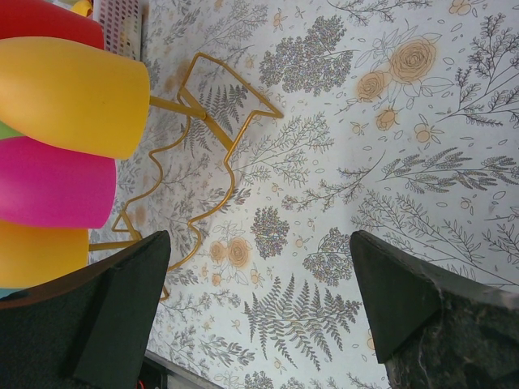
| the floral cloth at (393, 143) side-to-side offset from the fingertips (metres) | right: 0.121 |
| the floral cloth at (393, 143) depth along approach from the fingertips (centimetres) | 14.5 |
